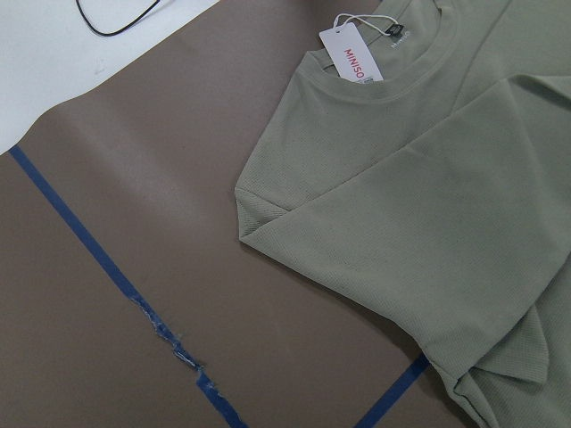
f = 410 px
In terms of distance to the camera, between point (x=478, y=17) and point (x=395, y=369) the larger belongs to point (x=478, y=17).
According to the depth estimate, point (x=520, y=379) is 32 cm from the camera.
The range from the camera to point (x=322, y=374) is 33 cm.
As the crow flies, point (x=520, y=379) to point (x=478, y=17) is 36 cm.
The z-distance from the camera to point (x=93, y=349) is 34 cm.
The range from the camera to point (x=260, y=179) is 38 cm.
